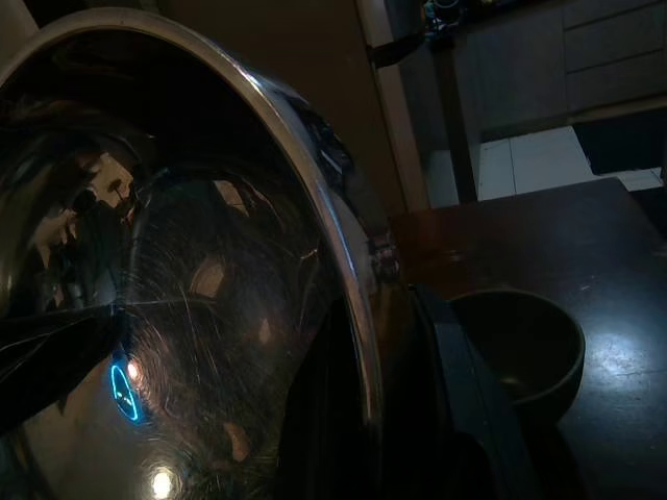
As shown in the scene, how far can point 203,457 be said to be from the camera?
0.472ft

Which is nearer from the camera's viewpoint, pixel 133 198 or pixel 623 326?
pixel 133 198

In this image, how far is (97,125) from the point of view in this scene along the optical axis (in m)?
0.138

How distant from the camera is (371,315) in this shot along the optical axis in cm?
6.8

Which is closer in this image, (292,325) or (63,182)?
(292,325)

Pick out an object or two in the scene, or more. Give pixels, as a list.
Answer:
- small dark bowl [520, 355]

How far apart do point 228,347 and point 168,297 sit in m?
0.032

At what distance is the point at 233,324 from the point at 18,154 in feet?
0.307

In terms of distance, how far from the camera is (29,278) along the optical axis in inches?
6.42

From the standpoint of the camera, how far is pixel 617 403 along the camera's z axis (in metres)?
0.277

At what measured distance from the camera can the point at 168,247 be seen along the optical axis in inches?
5.97

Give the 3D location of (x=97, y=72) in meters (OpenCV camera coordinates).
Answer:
(-0.060, -0.044, 0.110)

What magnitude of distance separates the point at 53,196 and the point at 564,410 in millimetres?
297

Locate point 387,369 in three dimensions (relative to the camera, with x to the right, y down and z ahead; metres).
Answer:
(0.009, 0.021, 0.069)

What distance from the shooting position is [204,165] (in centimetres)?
13.6

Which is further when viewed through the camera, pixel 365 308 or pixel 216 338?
pixel 216 338

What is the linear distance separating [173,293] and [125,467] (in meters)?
0.073

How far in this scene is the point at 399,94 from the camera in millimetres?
953
